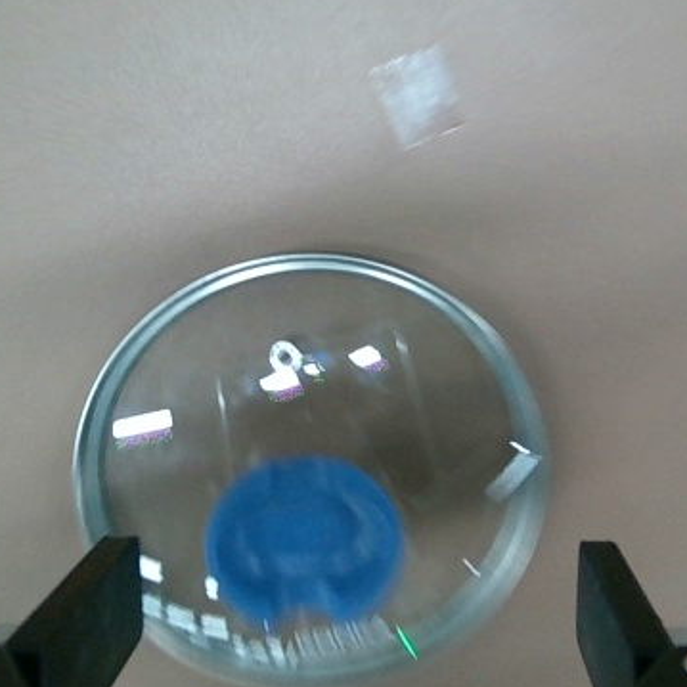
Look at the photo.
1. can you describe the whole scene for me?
the camera looks down at a see-through round lid with a shiny rim and a blurry blue knob, resting on a plain brownish-grey surface. bright light reflections are scattered over the glass, and a small whitish translucent patch sits on the surface near the top. dark gripper fingers poke in at the lower left and lower right.
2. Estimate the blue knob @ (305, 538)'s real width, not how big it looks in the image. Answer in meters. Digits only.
0.066
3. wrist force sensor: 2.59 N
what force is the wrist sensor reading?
the wrist force sensor reads 2.59 N.
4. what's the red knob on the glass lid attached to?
the knob is blue, not red, and it's on the glass lid
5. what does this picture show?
a round clear glass lid with a blue knob lies on a plain brownish-grey surface, with two dark gripper fingers at the bottom edges of the view.
